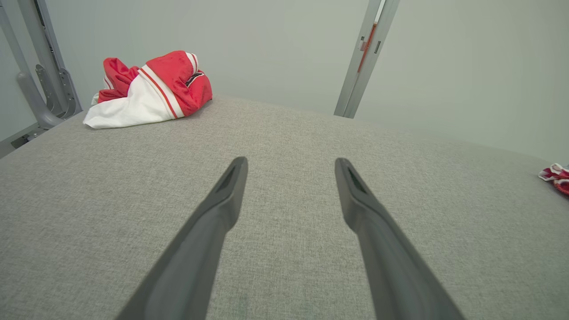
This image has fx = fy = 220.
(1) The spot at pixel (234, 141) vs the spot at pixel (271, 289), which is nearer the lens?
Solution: the spot at pixel (271, 289)
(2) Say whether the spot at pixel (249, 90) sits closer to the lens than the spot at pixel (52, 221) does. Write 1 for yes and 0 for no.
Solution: 0
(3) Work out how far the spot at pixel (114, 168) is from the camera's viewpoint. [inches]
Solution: 9.1 in
